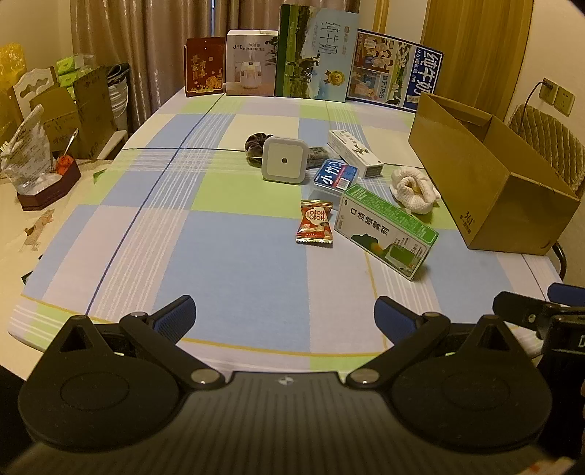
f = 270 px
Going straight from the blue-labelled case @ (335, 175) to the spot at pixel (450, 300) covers 222 mm.
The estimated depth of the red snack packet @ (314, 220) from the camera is 318 mm.
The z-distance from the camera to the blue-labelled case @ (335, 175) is 368 mm.
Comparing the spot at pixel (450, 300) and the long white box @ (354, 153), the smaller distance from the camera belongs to the spot at pixel (450, 300).
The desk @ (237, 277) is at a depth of 269 mm.
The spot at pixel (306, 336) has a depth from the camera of 228 mm.
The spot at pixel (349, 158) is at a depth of 449 mm.
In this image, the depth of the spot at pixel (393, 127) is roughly 613 mm.
